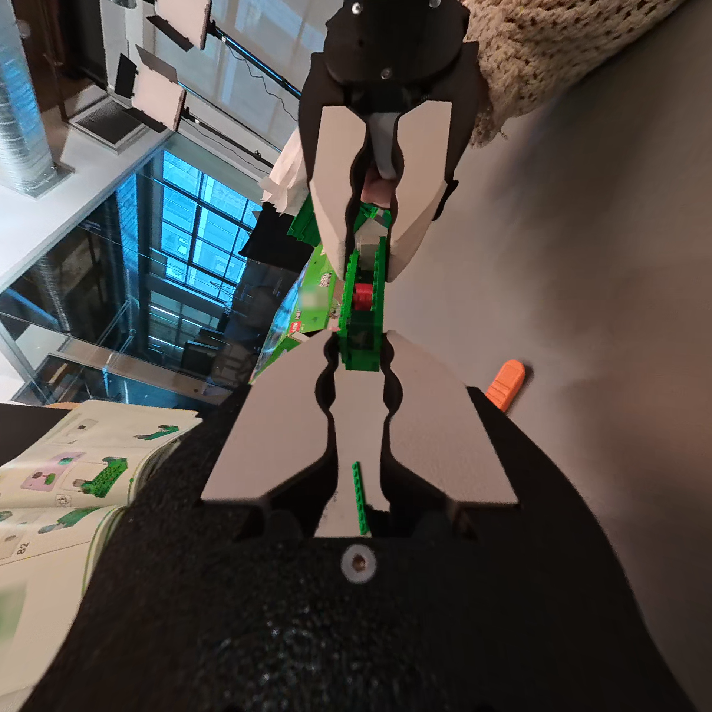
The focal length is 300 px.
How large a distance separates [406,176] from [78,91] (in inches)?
193.62

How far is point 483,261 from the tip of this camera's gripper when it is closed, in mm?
159

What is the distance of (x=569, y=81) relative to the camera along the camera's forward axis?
0.213 m

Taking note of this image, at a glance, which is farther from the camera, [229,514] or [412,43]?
[412,43]

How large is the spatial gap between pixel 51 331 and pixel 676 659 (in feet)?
14.236

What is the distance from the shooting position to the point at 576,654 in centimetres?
4.1

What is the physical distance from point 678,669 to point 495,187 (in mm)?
307

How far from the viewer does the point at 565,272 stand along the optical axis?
6.89 inches

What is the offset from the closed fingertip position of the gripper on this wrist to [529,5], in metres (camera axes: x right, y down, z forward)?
(0.103, -0.201, 0.035)

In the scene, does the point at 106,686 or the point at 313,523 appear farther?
the point at 313,523

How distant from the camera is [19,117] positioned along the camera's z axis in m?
2.101

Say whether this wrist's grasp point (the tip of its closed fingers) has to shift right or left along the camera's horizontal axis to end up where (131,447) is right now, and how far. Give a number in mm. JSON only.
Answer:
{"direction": "left", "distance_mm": 307}

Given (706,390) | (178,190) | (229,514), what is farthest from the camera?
(178,190)

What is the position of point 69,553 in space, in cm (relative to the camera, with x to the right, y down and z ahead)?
(-27.5, 18.9, 28.6)

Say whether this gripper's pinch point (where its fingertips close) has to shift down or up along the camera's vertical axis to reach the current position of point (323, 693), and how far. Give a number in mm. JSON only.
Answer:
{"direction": "down", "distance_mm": 52}

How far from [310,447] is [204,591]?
0.033 metres

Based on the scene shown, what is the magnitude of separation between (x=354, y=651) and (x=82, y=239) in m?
5.168

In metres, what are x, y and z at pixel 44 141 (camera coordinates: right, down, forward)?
(-2.456, -1.693, 2.353)

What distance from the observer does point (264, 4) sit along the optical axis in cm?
292.4

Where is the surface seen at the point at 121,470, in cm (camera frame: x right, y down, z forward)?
(-29.2, 14.2, 37.1)

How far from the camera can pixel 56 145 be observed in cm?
272.7

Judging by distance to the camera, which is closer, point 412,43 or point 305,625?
point 305,625

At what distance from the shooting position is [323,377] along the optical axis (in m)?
0.099

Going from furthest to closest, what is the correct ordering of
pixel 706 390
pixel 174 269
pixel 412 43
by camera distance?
pixel 174 269, pixel 412 43, pixel 706 390

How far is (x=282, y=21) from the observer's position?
118.39 inches

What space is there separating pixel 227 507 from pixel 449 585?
0.044 meters

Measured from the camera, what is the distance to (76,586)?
273 millimetres
